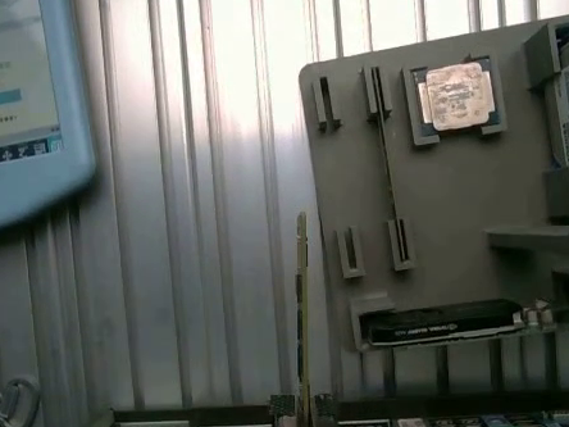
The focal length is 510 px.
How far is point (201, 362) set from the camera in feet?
1.255

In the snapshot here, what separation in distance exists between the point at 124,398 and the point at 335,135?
0.260 meters

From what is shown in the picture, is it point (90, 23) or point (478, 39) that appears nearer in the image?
point (478, 39)

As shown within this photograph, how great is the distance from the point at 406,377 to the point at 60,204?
30.1cm

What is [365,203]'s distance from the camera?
37.0 centimetres

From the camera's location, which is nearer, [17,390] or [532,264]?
[532,264]

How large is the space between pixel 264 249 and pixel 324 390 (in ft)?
0.383

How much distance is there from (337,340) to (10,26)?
0.337 metres

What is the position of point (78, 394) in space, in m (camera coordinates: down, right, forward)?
(0.145, -0.165, 0.389)

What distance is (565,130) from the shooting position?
1.097 ft

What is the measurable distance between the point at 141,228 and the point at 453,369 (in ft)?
0.855

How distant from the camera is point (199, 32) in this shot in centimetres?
39.6

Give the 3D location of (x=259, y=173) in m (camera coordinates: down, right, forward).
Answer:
(-0.029, -0.019, 0.386)

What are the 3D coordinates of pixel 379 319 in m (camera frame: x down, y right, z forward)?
(0.069, 0.061, 0.322)

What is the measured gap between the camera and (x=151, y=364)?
386 millimetres

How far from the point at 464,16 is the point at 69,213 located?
1.095 ft

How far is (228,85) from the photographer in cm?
39.2

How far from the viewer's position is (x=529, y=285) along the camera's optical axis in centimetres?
36.1

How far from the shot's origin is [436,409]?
359mm

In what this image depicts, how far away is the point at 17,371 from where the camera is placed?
0.394 meters
